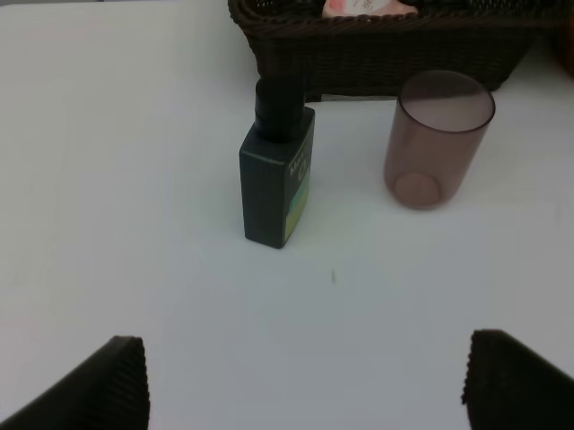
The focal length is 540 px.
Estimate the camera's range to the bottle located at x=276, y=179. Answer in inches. 13.8 inches
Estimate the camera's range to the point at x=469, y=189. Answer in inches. 18.4 inches
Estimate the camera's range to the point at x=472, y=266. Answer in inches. 16.5 inches
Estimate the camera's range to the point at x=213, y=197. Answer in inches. 17.9 inches
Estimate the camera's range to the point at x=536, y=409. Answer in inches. 3.6 inches
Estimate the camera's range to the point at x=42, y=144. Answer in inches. 19.2 inches
